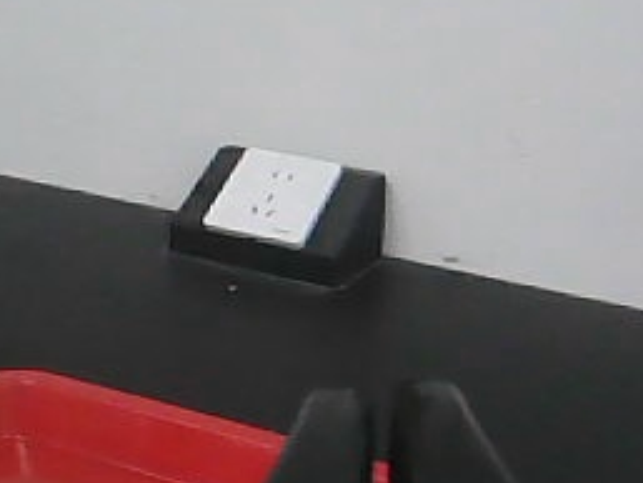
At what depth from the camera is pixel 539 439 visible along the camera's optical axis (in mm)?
720

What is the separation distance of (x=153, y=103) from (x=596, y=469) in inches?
21.00

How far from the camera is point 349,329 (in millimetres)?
857

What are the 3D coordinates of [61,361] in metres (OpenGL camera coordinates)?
(-0.162, -0.074, -0.789)

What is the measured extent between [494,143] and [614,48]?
11.9cm

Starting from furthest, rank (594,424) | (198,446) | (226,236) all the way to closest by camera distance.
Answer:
(226,236) → (594,424) → (198,446)

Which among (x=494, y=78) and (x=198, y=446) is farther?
(x=494, y=78)

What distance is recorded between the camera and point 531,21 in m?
0.90

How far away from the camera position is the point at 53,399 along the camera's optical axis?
2.228ft

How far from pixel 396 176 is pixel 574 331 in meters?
0.20

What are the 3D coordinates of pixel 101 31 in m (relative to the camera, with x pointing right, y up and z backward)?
(-0.189, 0.181, -1.066)

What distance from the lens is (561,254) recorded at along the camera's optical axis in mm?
937

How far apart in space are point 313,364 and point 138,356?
4.38 inches

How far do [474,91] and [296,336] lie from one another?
0.24 m

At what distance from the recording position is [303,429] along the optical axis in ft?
0.34

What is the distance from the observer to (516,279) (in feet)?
3.15

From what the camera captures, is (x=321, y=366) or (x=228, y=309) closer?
(x=321, y=366)

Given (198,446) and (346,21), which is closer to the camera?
(198,446)

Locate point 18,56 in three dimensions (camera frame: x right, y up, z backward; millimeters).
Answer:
(-269, 166, -1113)

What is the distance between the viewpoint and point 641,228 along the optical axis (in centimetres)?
90.5

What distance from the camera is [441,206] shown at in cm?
97.1

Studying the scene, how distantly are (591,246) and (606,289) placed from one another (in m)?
0.03

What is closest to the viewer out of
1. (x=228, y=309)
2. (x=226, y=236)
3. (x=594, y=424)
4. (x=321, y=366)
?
(x=594, y=424)
